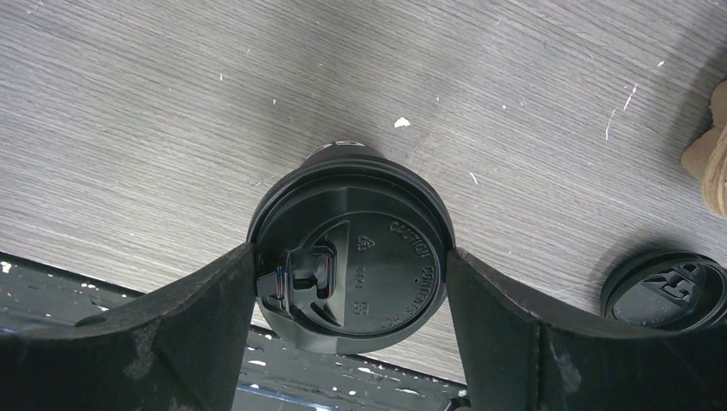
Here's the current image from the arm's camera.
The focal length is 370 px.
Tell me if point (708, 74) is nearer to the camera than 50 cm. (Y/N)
Y
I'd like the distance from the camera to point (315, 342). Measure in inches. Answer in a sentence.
Relative to the camera, point (315, 342) sits at a depth of 6.2 in.
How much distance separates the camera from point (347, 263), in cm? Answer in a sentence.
The camera sees point (347, 263) at a depth of 14.3 cm.
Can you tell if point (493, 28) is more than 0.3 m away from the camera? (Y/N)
N
